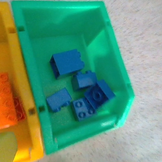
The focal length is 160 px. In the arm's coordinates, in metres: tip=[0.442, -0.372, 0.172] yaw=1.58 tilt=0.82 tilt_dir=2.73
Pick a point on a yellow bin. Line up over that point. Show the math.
Yellow bin: pixel (23, 87)
Where the gripper would land: (57, 131)
Offset right in the picture ≈ -0.044 m
Offset up in the picture ≈ 0.045 m
Picture right, in the arm's axes = (cos(yaw), sin(yaw)) = (cos(1.58), sin(1.58)) = (-0.009, 1.000)
Picture up, in the arm's axes = (-sin(yaw), cos(yaw)) = (-1.000, -0.009)
Move = offset right · picture right + offset up · picture up = -0.044 · (-0.009, 1.000) + 0.045 · (-1.000, -0.009) = (-0.045, -0.044) m
Target = tip + move = (0.442, -0.372) + (-0.045, -0.044) = (0.397, -0.416) m
Distance to move = √((-0.045)² + (-0.044)²) = 0.063 m
Already lined up (within 0.02 m)? 0.063 ≥ 0.02, so no
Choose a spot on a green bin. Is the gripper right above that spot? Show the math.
Green bin: pixel (123, 77)
Where the gripper would land: (57, 131)
Offset right in the picture ≈ 0.074 m
Offset up in the picture ≈ 0.069 m
Picture right, in the arm's axes = (cos(yaw), sin(yaw)) = (cos(1.58), sin(1.58)) = (-0.009, 1.000)
Picture up, in the arm's axes = (-sin(yaw), cos(yaw)) = (-1.000, -0.009)
Move = offset right · picture right + offset up · picture up = 0.074 · (-0.009, 1.000) + 0.069 · (-1.000, -0.009) = (-0.070, 0.073) m
Target = tip + move = (0.442, -0.372) + (-0.070, 0.073) = (0.372, -0.299) m
Distance to move = √((-0.070)² + 0.073²) = 0.101 m
Lined up (within 0.02 m)? 0.101 ≥ 0.02, so no
